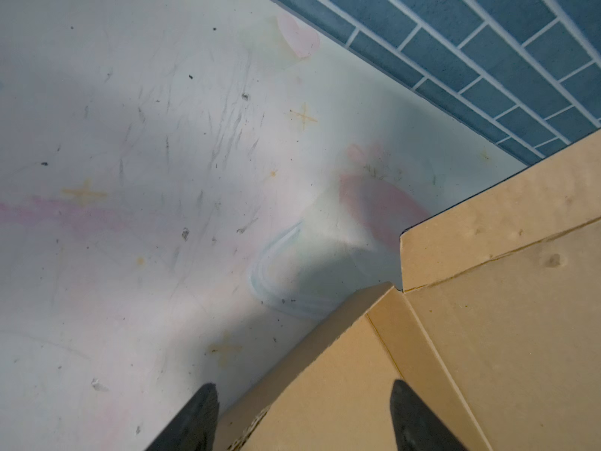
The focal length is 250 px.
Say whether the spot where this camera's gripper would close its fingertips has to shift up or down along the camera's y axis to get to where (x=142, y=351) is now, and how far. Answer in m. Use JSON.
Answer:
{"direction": "down", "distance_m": 0.020}

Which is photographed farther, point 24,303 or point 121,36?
point 121,36

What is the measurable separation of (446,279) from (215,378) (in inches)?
6.97

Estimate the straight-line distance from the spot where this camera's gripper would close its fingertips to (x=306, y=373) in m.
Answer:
0.122

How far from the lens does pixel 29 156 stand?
0.167 metres

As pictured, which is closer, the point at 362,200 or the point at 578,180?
the point at 578,180

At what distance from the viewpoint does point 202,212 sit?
0.203 m

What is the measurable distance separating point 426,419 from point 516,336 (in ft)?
0.455

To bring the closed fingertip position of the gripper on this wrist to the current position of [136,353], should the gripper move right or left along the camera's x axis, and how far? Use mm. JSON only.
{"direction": "left", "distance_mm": 107}

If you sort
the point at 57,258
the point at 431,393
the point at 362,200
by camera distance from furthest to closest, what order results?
the point at 362,200 > the point at 431,393 > the point at 57,258

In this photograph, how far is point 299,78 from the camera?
0.287 meters

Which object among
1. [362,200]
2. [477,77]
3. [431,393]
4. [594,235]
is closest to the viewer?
[594,235]

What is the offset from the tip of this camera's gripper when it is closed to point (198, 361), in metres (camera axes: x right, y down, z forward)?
(-0.072, 0.032, 0.083)

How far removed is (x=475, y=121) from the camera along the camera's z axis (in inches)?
17.93

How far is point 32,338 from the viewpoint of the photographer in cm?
14.3

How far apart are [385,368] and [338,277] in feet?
0.300

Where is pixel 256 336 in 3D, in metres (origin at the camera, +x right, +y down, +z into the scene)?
(-0.035, 0.082, 0.194)

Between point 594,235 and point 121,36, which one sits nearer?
point 594,235

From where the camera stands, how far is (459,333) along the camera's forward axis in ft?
0.581

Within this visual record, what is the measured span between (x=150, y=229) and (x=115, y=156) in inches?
2.20

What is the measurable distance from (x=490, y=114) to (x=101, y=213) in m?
0.553

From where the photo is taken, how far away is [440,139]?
0.375 m

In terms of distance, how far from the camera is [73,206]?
0.556ft

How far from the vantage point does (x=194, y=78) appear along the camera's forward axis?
0.233m

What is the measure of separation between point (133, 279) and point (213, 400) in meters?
0.124

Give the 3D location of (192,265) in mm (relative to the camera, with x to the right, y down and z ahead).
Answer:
(-81, 29, 189)

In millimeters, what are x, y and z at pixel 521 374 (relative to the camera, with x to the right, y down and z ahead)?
(148, 92, 160)
